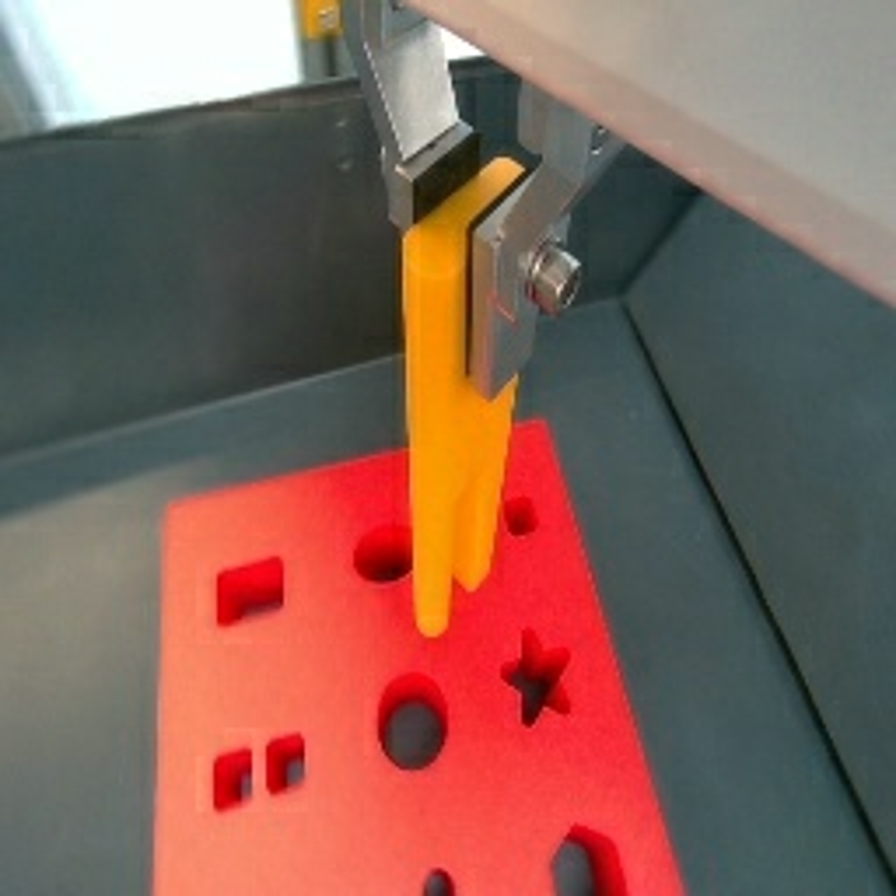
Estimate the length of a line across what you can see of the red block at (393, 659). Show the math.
Actual span ≈ 23.3 cm
Opposite edges: (162, 659), (614, 659)
Span in pixels = 614 - 162 = 452 px
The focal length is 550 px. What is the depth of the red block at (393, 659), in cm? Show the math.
Depth = focal length · actual span / span in pixels = 550 · 23.3 / 452 = 28.4 cm
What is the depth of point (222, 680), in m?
0.274
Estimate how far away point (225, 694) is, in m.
0.271
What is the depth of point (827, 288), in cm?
34.7
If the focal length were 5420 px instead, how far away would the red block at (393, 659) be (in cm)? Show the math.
Depth = focal length · actual span / span in pixels = 5420 · 23.3 / 452 = 279.4 cm
